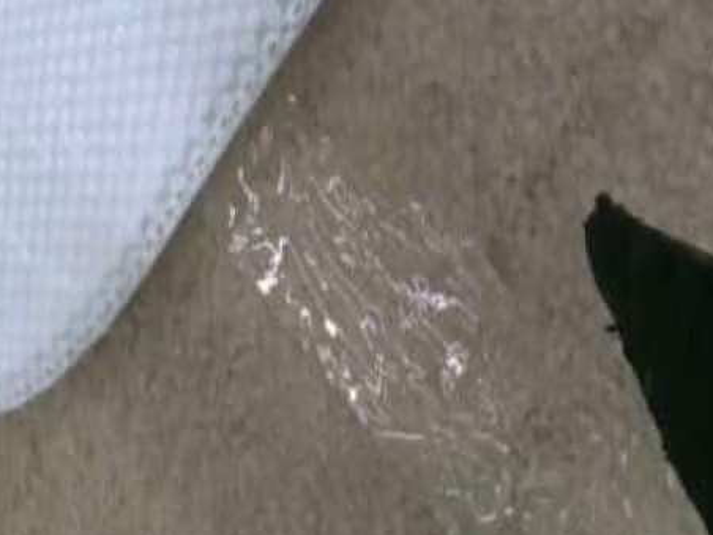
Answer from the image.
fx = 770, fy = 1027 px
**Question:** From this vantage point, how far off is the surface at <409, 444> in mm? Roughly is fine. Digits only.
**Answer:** 167

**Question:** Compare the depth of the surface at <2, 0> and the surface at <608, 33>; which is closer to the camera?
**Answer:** surface at <608, 33>

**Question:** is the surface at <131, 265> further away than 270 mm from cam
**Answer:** no

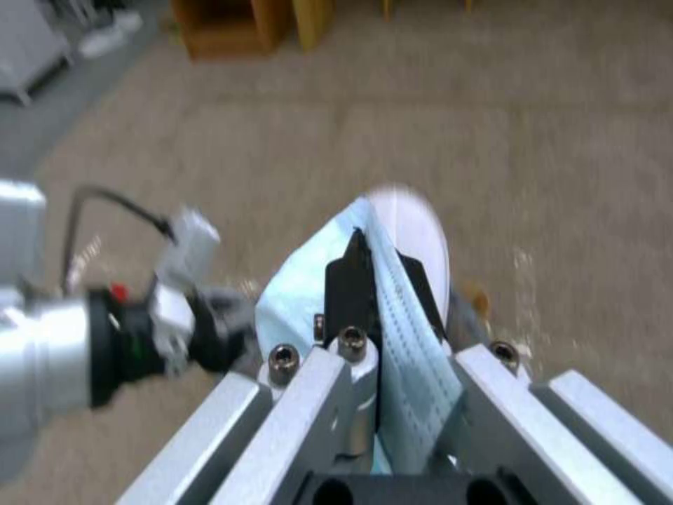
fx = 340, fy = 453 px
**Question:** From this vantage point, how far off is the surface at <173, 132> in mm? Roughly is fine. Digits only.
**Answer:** 1271

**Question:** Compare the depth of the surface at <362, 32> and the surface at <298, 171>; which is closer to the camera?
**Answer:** surface at <298, 171>

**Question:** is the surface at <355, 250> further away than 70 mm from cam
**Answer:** yes

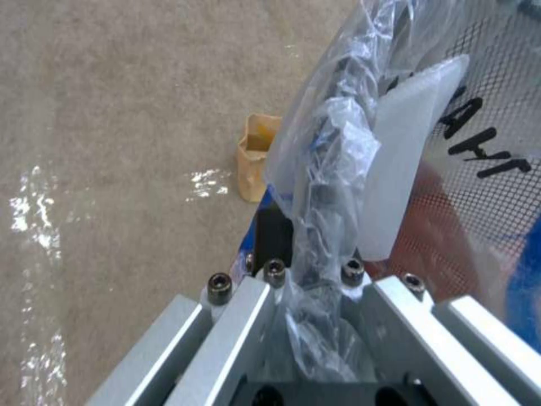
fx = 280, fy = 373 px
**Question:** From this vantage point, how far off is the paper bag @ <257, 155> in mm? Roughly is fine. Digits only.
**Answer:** 531

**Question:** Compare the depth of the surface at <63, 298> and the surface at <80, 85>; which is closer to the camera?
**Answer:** surface at <63, 298>

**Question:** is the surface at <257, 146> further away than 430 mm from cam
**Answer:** yes

